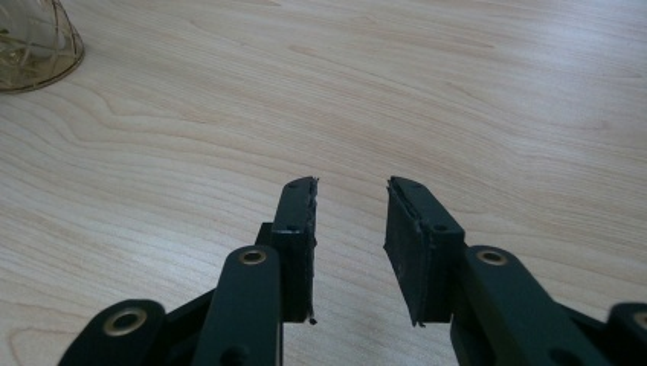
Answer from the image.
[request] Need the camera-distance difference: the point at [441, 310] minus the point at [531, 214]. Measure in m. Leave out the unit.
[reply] -0.087
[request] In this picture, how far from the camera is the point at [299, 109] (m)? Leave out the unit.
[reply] 0.208
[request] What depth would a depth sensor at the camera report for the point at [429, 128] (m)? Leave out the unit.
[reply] 0.198
